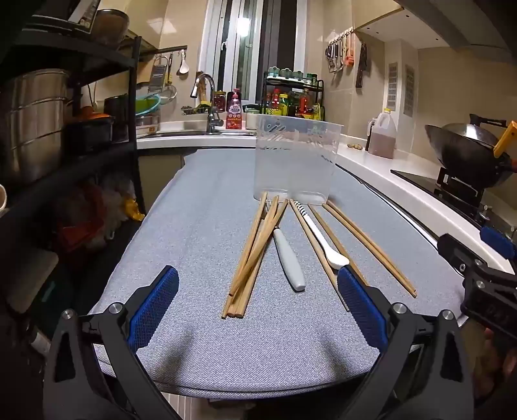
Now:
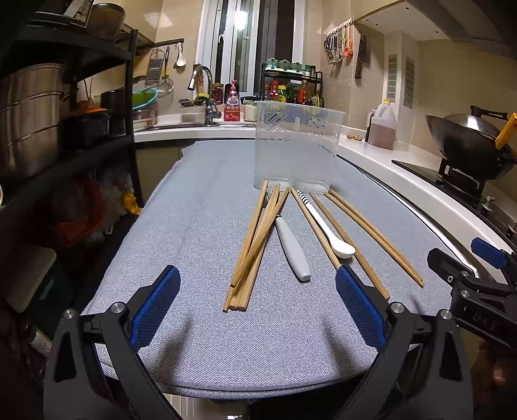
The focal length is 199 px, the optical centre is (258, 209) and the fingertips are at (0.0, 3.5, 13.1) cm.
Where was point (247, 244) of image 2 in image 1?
[246, 255]
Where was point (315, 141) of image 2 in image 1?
[314, 151]
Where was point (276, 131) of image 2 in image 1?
[276, 141]
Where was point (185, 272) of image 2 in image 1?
[186, 281]
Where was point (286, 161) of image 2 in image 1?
[285, 172]
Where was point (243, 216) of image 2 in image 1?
[242, 227]
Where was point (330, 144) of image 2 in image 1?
[329, 154]
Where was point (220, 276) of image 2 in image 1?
[219, 285]
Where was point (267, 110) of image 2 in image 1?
[267, 122]
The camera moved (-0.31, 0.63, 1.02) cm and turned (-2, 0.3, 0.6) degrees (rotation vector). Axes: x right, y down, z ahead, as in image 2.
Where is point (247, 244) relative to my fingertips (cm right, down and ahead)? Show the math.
In image 1: (246, 255)
Lens distortion: small
Corrected for the turn = (246, 255) rotated by (2, -0.3, -0.6) degrees = (245, 248)
Parallax in y = 248 - 244 = 4 px, too small to triangulate
Estimated depth ≈ 20.4 cm
Right of the camera = (x - centre x) · depth / focal length = (247 - 258) · 20.4 / 199 = -1.1 cm
Down from the camera = (y - centre y) · depth / focal length = (244 - 209) · 20.4 / 199 = 3.6 cm
From the fingertips = (right, down, depth) - fingertips = (-1.1, 3.6, 20.4) - (0.0, 3.5, 13.1) = (-1.1, 0.1, 7.3) cm
Would closing now pinch that exact spot? no
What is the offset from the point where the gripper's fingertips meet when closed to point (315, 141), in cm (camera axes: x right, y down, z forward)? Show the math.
In image 1: (314, 151)
Lens distortion: small
Corrected for the turn = (314, 151) rotated by (2, -0.3, -0.6) degrees = (313, 143)
Parallax in x = 313 - 315 = -2 px, too small to triangulate
Estimated depth ≈ 31.2 cm
Right of the camera ≈ 9.5 cm
Down from the camera ≈ -11.4 cm
From the fingertips = (right, down, depth) - fingertips = (9.5, -11.4, 31.2) - (0.0, 3.5, 13.1) = (9.5, -14.9, 18.1) cm
Would closing now pinch that exact spot? no
